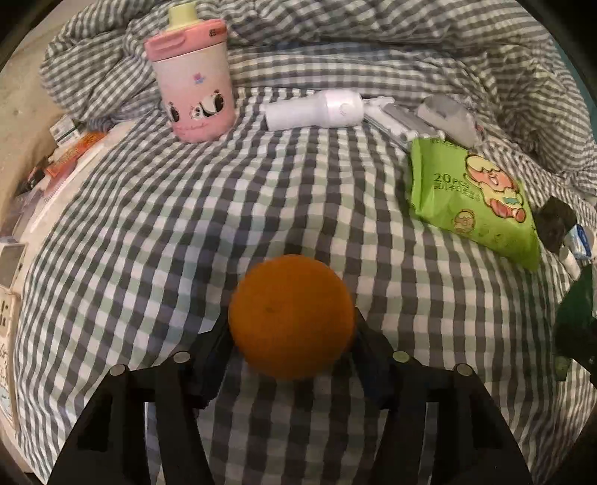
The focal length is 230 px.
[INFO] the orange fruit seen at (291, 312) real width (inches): 2.0
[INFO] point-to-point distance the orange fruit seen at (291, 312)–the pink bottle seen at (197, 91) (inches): 8.7
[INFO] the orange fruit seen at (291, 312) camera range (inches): 3.3
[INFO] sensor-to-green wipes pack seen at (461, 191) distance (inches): 4.8
